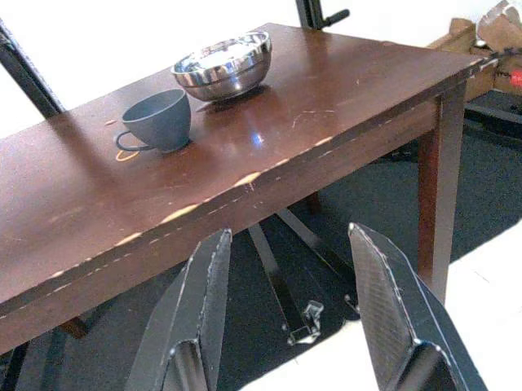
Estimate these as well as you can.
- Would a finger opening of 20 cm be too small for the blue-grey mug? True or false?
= false
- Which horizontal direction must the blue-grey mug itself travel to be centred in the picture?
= right
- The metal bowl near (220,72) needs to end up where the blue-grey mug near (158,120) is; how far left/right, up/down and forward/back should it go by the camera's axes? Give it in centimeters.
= 7 to the left, then 8 down, then 6 back
